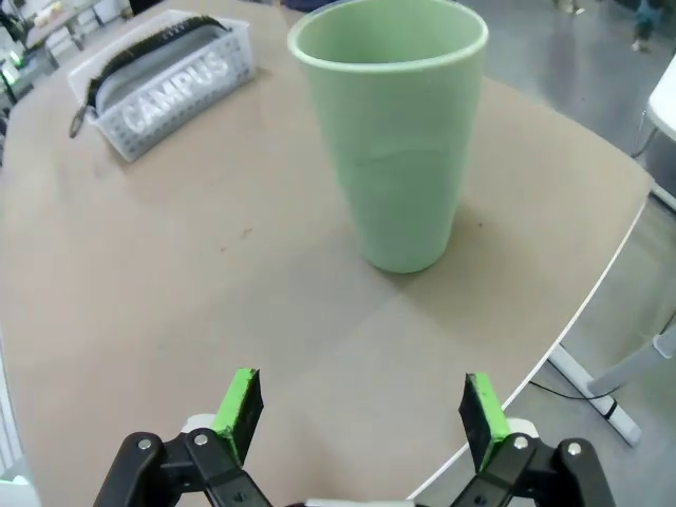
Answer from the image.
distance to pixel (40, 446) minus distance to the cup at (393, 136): 8.2 cm
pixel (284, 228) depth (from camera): 27.4 cm
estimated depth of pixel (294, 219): 27.6 cm
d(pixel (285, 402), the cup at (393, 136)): 16.0 cm
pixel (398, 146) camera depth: 15.1 cm
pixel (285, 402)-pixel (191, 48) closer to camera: Pixel (285, 402)
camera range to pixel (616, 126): 108.3 cm
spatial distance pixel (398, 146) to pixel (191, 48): 34.6 cm
